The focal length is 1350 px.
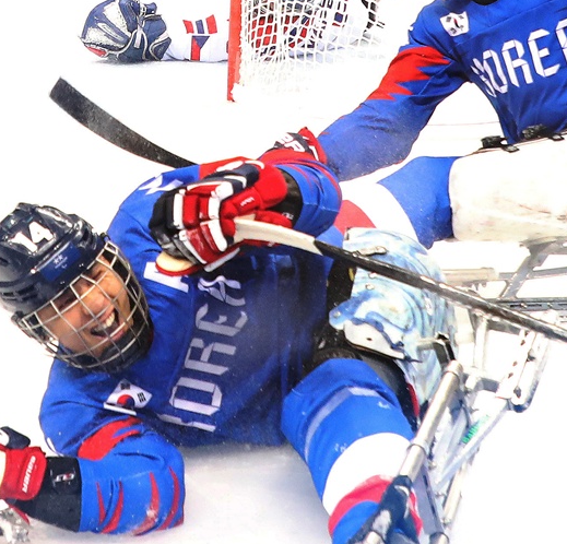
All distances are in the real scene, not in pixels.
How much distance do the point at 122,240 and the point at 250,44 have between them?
2922mm

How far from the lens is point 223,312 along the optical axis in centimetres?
190

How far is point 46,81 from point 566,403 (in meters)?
2.85

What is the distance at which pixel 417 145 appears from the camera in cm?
416

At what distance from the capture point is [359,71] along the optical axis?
4.56 m

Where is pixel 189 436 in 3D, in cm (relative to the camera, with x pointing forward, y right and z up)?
(200, -14, -24)

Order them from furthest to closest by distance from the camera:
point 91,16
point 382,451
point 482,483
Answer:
point 91,16 > point 482,483 > point 382,451

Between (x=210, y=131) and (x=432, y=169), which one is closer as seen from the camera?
(x=432, y=169)

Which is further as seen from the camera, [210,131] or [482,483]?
[210,131]

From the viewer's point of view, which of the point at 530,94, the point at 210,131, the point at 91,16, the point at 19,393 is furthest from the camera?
the point at 91,16

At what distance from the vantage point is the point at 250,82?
4.78m

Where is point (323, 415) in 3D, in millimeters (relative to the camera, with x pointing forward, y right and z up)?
(1795, 54, -190)

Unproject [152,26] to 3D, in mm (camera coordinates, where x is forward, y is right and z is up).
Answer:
(5553, -537, 1005)

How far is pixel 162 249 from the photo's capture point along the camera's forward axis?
1.90 metres

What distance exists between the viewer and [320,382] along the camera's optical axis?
1841 mm

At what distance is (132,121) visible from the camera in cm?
439

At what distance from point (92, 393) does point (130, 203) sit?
0.99ft

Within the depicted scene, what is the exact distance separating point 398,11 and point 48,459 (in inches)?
120

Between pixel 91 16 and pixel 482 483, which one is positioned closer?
pixel 482 483

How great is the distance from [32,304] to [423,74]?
4.41 feet

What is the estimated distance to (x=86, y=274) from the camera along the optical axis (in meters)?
1.73

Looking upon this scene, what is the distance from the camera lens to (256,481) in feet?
6.60

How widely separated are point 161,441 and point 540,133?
4.18 ft
